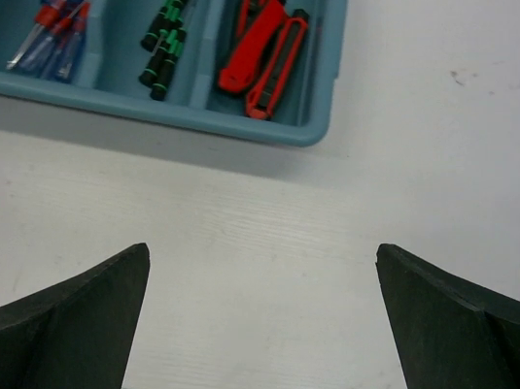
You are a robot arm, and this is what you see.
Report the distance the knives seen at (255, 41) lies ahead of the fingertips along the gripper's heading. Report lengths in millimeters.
335 mm
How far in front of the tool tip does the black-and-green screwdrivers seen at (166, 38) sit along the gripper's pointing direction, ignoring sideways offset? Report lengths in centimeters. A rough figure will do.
36 cm
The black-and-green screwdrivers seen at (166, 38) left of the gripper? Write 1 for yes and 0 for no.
1
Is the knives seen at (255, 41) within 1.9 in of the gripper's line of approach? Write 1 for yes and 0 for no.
0
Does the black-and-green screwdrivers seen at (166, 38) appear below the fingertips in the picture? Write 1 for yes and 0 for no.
0
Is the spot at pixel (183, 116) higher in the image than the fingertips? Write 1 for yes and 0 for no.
1
